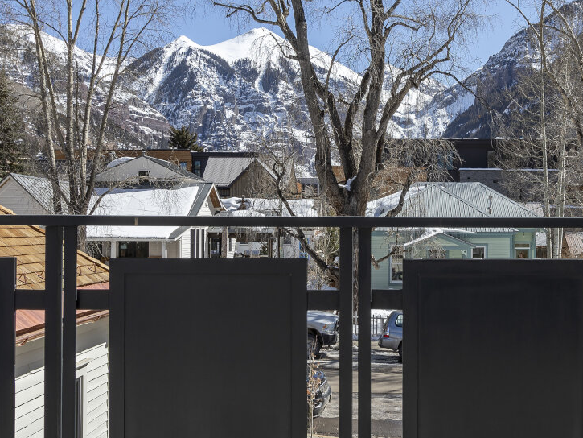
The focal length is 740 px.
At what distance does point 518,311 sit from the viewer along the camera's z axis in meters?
1.69

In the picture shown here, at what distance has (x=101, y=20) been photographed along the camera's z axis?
17.7 meters

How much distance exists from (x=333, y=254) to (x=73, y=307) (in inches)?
549

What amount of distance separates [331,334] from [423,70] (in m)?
5.04

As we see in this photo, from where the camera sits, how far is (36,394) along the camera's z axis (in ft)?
18.9

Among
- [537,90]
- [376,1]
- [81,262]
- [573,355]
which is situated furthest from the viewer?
[537,90]

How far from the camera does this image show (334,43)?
1335 cm

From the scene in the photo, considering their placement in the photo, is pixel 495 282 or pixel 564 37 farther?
pixel 564 37

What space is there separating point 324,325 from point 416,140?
499cm

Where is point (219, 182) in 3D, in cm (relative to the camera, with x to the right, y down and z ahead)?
(-486, -257, 5384)

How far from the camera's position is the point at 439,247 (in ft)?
82.7

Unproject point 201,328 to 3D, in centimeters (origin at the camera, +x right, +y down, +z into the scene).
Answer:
(-20, 26, 180)

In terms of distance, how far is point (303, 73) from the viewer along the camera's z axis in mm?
13532

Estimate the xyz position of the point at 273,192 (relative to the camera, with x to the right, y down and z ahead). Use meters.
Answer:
(-0.38, -0.65, 18.37)

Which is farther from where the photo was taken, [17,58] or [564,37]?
[17,58]

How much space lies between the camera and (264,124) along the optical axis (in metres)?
20.0

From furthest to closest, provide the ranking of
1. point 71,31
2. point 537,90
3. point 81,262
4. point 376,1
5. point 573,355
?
point 537,90 > point 71,31 > point 376,1 > point 81,262 > point 573,355

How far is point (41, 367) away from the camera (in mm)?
6136

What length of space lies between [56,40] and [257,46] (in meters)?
6.12

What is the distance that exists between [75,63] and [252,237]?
34.2ft

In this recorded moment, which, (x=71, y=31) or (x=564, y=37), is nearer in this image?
(x=564, y=37)

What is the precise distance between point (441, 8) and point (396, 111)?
6.90 ft

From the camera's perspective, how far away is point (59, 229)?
1.83 metres
